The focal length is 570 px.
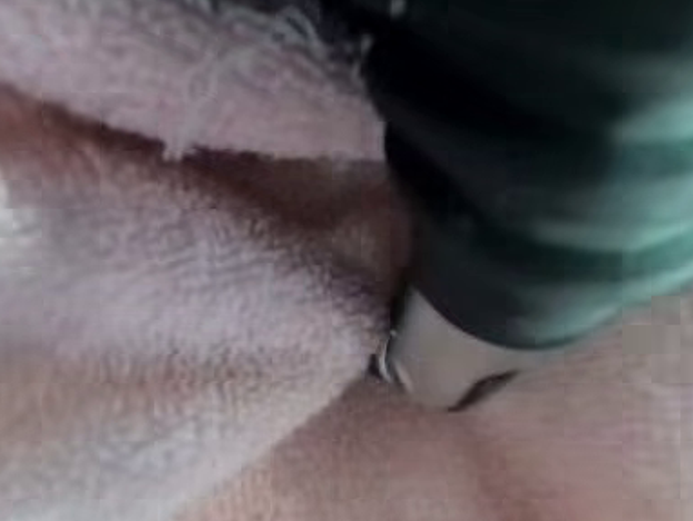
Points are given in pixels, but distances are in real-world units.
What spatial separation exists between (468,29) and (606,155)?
0.02 meters

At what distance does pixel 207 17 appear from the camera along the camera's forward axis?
7.7cm

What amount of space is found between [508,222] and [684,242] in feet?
0.08

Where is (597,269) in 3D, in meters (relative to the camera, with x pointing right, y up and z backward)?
(0.033, -0.001, -0.079)

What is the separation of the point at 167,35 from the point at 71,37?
1.4cm

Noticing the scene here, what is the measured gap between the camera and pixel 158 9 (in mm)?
76

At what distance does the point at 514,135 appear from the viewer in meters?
0.07

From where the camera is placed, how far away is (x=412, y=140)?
0.07m

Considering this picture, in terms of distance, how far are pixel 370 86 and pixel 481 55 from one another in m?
0.02

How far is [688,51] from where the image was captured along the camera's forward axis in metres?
0.05

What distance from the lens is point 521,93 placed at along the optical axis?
6.3 centimetres

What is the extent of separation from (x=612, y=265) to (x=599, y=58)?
1.27 inches

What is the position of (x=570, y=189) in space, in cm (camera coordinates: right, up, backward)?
(2.5, 0.8, -6.8)

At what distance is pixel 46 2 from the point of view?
0.243 feet

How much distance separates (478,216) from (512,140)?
1.3cm

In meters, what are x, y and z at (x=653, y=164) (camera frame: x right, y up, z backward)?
(0.032, 0.010, -0.065)

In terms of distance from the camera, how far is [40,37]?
0.253 feet

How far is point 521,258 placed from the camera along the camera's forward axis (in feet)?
0.26
